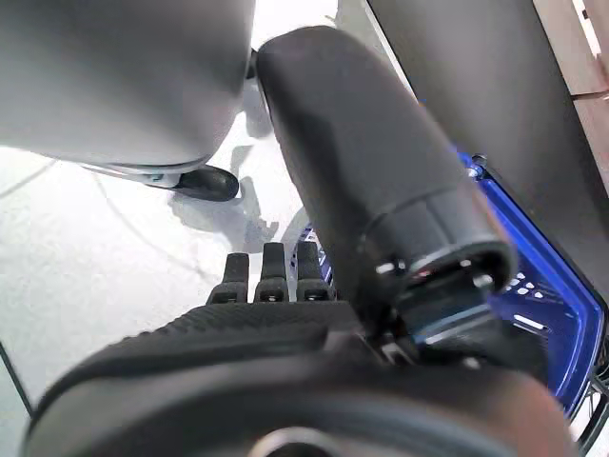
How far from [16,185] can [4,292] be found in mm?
179

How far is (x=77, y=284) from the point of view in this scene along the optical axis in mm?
500

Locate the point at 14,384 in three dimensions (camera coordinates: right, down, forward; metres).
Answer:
(-0.471, 0.261, 0.456)

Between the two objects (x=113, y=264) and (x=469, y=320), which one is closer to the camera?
(x=469, y=320)

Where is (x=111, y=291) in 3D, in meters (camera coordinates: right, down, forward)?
(-0.345, 0.122, 0.517)

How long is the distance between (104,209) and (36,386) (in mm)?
310

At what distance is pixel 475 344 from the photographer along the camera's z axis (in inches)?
2.10

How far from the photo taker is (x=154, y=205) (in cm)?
54.2

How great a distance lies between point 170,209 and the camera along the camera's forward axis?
548 millimetres

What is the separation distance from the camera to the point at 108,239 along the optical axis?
1.695 feet

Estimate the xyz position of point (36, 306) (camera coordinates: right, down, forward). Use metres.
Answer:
(-0.449, 0.138, 0.478)

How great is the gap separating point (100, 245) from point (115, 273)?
0.057 m

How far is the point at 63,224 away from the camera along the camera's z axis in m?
0.494

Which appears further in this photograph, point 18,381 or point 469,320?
point 18,381

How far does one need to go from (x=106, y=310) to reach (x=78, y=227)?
15.6 cm

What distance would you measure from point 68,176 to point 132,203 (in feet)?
0.361

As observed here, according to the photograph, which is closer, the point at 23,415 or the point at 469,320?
the point at 469,320

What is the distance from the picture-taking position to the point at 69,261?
1.632ft

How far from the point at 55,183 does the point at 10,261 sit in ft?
0.478

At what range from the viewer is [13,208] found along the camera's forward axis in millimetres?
471

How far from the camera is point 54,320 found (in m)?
0.486
